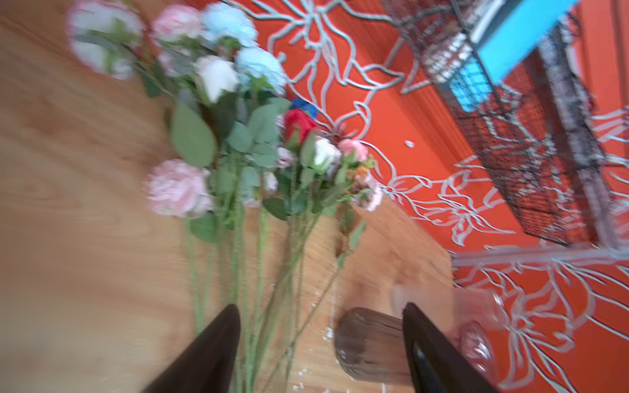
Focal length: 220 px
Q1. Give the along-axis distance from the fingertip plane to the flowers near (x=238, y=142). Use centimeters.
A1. ~21.6 cm

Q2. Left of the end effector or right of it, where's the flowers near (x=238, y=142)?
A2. left

